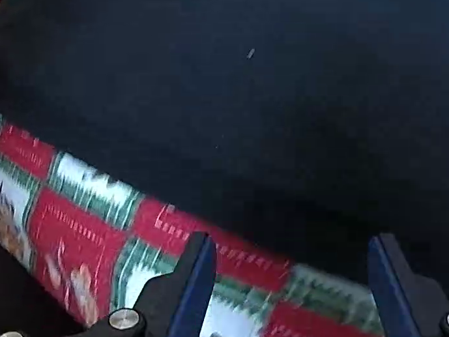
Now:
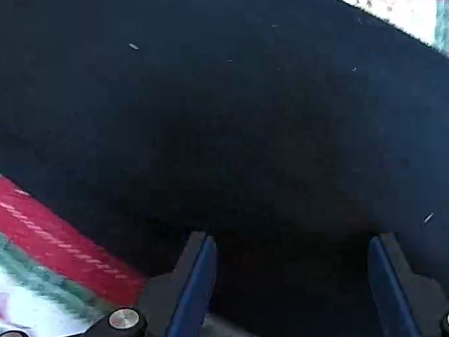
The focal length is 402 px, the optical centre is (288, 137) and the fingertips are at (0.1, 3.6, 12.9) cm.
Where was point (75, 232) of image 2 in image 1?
[224, 232]
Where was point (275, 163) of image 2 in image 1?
[392, 141]
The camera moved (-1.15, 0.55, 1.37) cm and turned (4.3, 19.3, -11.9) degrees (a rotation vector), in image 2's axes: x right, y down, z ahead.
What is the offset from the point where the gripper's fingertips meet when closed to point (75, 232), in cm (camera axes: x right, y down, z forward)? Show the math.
Same point in image 1: (224, 232)
Lens distortion: too large to triangulate
Depth by eye ≈ 13.5 cm
Right of the camera ≈ -8.1 cm
Down from the camera ≈ 3.6 cm
Offset = (right, down, depth) - fingertips = (-8.1, 3.6, 13.5) - (0.1, 3.6, 12.9) = (-8.2, 0.0, 0.6) cm
Is that point where the fingertips would close? no
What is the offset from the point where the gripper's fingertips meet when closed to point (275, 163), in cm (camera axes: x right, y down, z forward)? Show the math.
Same point in image 1: (392, 141)
Lens distortion: too large to triangulate
Depth by eye ≈ 15.3 cm
Right of the camera = (x - centre x) · depth / focal length = (275 - 288) · 15.3 / 402 = -0.5 cm
Down from the camera = (y - centre y) · depth / focal length = (163 - 137) · 15.3 / 402 = 1.0 cm
Offset = (right, down, depth) - fingertips = (-0.5, 1.0, 15.3) - (0.1, 3.6, 12.9) = (-0.6, -2.6, 2.4) cm
Is that point where the fingertips would close? no
